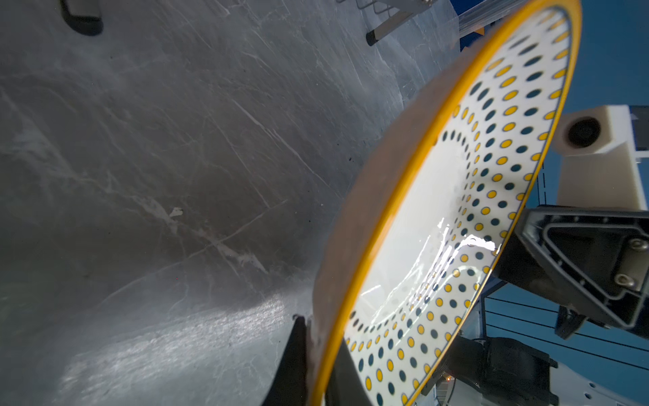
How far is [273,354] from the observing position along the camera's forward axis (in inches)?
7.77

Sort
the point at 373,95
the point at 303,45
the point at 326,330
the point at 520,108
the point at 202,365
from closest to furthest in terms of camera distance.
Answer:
the point at 326,330 < the point at 520,108 < the point at 202,365 < the point at 303,45 < the point at 373,95

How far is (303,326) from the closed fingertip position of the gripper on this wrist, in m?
0.012

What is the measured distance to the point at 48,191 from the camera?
115 mm

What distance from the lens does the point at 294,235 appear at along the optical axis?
219 mm

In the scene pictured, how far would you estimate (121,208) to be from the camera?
134mm

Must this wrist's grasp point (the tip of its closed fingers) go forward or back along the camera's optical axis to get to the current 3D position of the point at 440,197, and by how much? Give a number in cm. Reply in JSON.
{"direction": "forward", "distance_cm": 5.6}

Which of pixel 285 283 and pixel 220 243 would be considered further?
pixel 285 283

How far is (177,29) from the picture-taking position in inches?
6.21

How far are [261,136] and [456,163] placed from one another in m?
0.151

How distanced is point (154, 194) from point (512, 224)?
0.834ft

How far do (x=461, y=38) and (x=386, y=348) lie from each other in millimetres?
881

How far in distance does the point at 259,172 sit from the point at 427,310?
172 millimetres

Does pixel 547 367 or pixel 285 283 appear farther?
pixel 547 367

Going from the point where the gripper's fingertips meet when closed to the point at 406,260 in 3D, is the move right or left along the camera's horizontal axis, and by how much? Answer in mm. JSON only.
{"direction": "right", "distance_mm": 58}

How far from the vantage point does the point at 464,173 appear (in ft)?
0.512

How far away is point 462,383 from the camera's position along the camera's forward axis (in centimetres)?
43.3

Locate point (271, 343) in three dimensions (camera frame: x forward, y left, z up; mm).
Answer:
(197, 39, -116)

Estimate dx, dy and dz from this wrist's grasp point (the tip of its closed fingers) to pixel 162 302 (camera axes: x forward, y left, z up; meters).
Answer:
(0.051, 0.098, -0.011)

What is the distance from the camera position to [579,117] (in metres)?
0.176

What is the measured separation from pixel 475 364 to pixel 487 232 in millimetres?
340

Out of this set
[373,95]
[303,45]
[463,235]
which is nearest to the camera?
[463,235]

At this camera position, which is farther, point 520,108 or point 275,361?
point 275,361

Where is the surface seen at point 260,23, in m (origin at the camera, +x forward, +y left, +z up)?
(0.203, 0.050, 0.147)

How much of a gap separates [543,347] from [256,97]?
2.798 ft

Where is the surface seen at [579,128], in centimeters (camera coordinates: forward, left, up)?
(17.7, -20.5, 5.2)

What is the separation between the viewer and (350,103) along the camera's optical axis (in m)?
0.286
